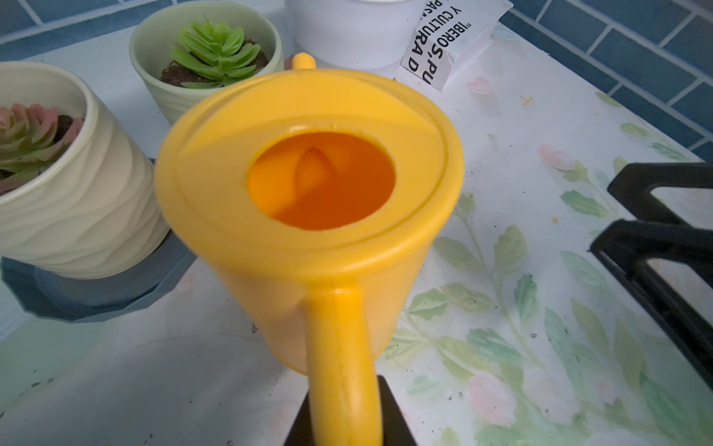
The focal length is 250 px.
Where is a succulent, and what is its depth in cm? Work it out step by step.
Pixel: (214, 42)
Edges: (173, 48), (251, 63)
Size in pixels = sqrt((251 - 173)**2 + (63 - 48)**2) = 79 px
Actual size ~ 5.7 cm
Distance = focal length * actual size / size in pixels = 250 * 5.7 / 79 = 18.0 cm
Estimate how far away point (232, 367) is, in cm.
18.4
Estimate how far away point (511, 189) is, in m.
0.275
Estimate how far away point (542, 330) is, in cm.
21.8
